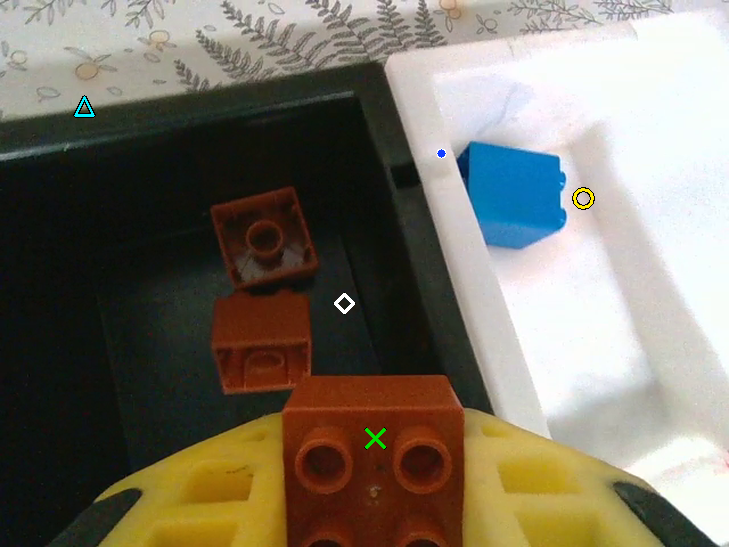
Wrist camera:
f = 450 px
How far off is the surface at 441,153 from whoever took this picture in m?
0.12 metres.
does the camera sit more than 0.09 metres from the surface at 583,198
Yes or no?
Yes.
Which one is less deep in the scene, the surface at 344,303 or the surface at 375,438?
The surface at 375,438.
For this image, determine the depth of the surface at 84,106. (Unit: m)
0.18 metres.
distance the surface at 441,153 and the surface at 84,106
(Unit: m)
0.16 metres.
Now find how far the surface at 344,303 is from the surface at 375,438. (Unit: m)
0.11 metres.
